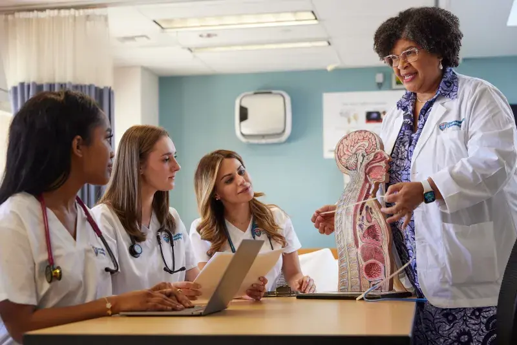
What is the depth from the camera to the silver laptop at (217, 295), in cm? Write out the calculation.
Opposite edges: (132, 315), (259, 240)
Actual span across the line of sight ≈ 35.6 cm
Span in the image = √((259 - 132)² + (315 - 240)²) = 147 px
Focal length ≈ 630 px
Distance from the camera = focal length · actual span / span in the image = 630 · 35.6 / 147 = 152.6 cm
